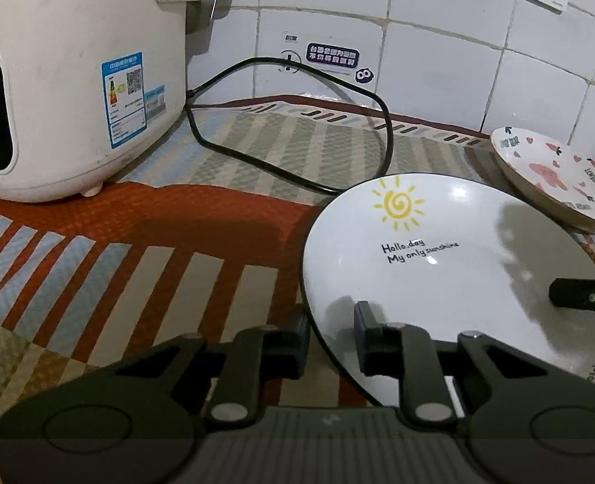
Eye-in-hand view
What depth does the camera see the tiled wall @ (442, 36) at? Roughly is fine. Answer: 33 centimetres.
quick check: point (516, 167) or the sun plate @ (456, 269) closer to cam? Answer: The sun plate @ (456, 269).
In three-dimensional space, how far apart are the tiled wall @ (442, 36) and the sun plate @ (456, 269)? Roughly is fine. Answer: 30 centimetres.
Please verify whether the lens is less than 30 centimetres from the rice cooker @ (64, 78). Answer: Yes.
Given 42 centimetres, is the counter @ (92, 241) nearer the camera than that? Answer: Yes.
